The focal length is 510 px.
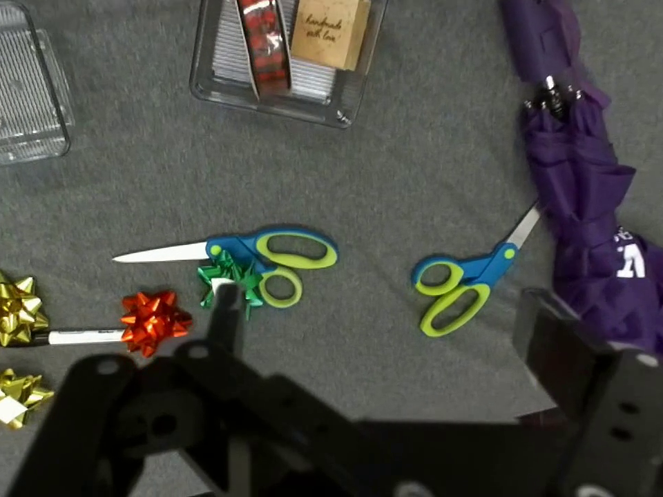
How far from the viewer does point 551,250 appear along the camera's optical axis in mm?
537

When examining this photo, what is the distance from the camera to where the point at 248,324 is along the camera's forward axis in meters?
0.504

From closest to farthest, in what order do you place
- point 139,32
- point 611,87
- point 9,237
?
1. point 139,32
2. point 9,237
3. point 611,87

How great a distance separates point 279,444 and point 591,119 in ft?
1.446

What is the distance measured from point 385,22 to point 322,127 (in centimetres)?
9.8

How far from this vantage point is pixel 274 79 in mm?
345

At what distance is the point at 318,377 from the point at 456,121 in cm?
29.4

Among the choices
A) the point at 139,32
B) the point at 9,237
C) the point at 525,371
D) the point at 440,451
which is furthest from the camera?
the point at 525,371

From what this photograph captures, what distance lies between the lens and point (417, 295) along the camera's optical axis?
52.8 cm

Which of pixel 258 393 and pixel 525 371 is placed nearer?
pixel 258 393

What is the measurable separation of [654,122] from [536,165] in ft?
0.457

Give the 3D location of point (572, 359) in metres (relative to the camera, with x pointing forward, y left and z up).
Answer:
(0.136, -0.062, -0.029)

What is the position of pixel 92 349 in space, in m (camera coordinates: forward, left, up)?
(0.484, 0.236, -0.100)

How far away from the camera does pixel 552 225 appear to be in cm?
51.0

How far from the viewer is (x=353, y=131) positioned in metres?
0.454

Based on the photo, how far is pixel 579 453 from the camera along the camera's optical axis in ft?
0.263

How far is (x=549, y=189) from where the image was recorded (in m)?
0.469

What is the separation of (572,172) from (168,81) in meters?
0.353

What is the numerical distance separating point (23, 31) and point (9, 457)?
0.429m

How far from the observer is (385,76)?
44.1 cm

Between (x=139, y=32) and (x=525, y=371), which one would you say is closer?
(x=139, y=32)

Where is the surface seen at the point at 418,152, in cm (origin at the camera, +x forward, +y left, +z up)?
(47.2, -7.8, 8.8)

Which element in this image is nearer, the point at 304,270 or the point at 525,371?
the point at 304,270
